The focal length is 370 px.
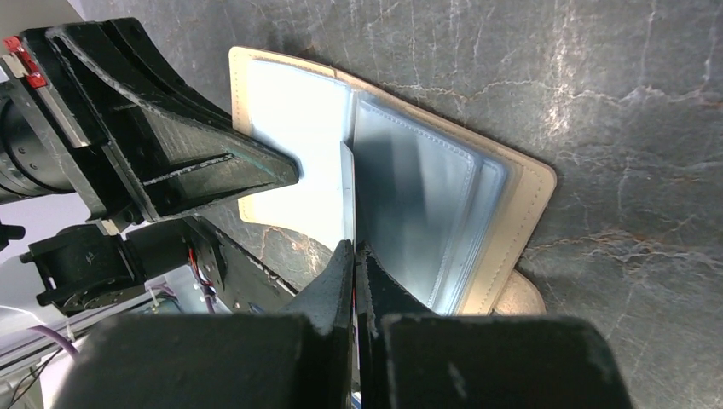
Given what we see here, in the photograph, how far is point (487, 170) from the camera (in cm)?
12.3

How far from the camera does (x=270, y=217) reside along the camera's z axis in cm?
22.5

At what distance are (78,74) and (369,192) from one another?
14.3 cm

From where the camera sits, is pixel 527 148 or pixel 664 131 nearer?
pixel 664 131

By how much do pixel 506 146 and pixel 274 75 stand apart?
11.4 cm

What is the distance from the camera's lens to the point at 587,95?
0.10 meters

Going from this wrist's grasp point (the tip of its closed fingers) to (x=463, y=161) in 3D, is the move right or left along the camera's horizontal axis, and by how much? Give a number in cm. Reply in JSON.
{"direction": "right", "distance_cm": 3.8}

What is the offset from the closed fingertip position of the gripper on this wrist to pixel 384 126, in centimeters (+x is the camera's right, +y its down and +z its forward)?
(1.2, -4.9, 0.2)

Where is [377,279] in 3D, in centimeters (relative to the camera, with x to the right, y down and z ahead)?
(0.5, 2.0, 10.1)

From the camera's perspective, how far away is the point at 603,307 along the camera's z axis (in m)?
0.11

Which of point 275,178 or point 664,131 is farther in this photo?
point 275,178

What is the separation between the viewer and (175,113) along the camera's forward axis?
180 millimetres

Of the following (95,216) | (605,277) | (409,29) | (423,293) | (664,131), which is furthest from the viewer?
(95,216)

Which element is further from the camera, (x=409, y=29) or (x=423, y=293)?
(x=423, y=293)

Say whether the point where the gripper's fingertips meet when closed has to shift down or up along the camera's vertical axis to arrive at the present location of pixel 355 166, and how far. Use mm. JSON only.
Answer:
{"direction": "up", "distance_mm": 35}

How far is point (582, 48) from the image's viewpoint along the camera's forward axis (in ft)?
0.31

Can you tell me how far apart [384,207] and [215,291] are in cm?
37.5

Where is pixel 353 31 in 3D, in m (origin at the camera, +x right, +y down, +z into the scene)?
(-0.003, -0.071, 0.150)

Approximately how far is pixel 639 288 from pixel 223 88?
257mm

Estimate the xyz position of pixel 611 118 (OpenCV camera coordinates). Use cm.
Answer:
(6.5, -2.3, 9.5)

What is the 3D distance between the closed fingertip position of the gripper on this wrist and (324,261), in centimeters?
9.0

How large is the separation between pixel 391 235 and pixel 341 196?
3.4cm

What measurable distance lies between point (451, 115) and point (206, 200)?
5.62 inches

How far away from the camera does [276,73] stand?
175 mm

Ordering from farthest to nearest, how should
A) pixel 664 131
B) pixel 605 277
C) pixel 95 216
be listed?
pixel 95 216 > pixel 605 277 > pixel 664 131

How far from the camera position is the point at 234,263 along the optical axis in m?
0.38

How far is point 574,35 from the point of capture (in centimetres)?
9.5
